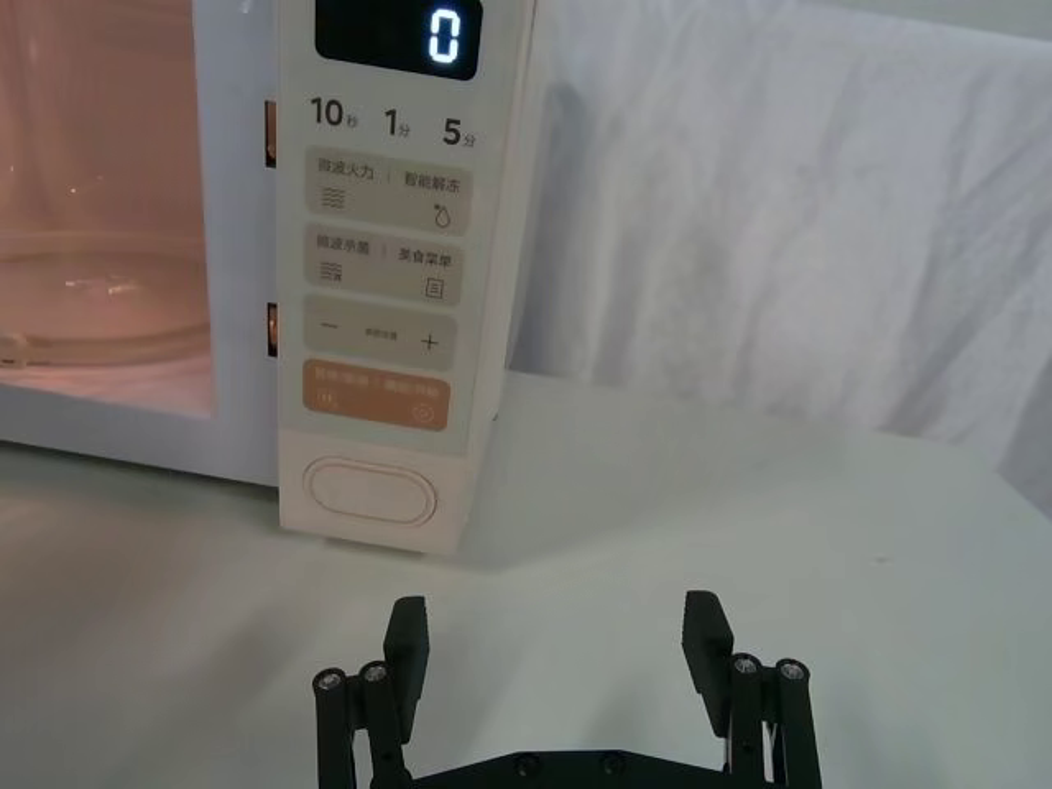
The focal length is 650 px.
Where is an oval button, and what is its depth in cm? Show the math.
Location: (373, 490)
Opposite edges: (306, 482), (434, 501)
Span in the image = sqrt((434 - 306)^2 + (501 - 482)^2) = 129 px
Real span: about 5.5 cm
Depth = focal length * real span / span in the image = 650 * 5.5 / 129 = 27.7 cm
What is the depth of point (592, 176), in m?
0.541
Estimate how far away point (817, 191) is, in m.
0.529
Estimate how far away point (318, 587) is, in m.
0.276
